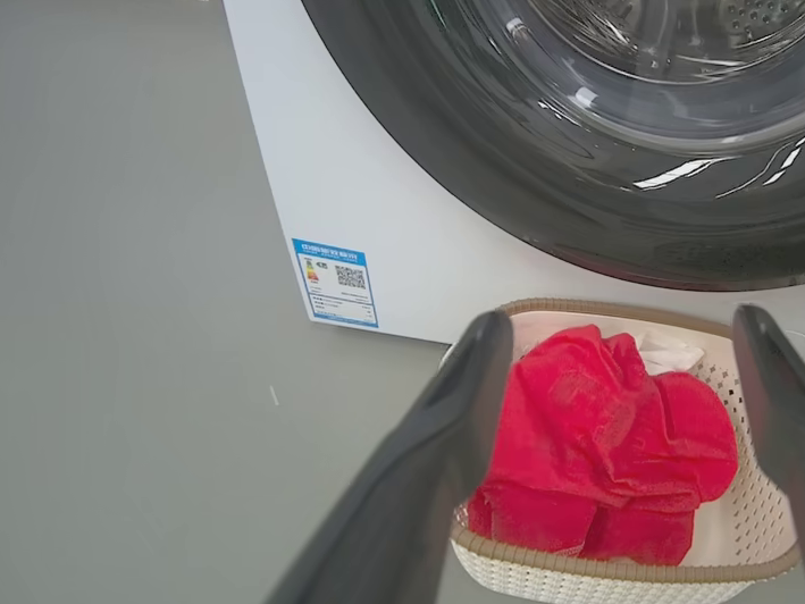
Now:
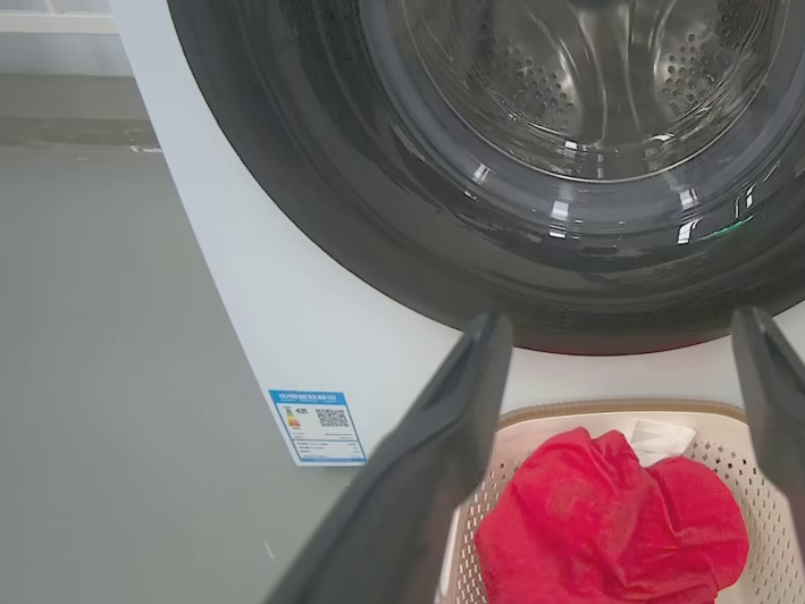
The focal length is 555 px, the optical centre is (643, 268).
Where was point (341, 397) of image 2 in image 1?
[361, 258]
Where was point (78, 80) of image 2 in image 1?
out of view
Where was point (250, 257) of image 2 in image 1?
[290, 95]
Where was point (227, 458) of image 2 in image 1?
[244, 303]
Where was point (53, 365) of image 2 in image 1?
[85, 189]
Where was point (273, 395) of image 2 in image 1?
[295, 244]
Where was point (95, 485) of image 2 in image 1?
[115, 307]
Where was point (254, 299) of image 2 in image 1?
[290, 141]
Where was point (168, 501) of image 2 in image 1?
[183, 333]
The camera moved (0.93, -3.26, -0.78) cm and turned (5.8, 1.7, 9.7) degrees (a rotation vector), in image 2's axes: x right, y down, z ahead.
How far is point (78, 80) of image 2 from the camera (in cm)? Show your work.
In image 1: out of view, so can't triangulate
Depth by eye ~ 123.1 cm
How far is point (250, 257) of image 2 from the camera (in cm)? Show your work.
In image 1: (290, 95)
Lens distortion: too large to triangulate
Depth by eye ~ 41.9 cm
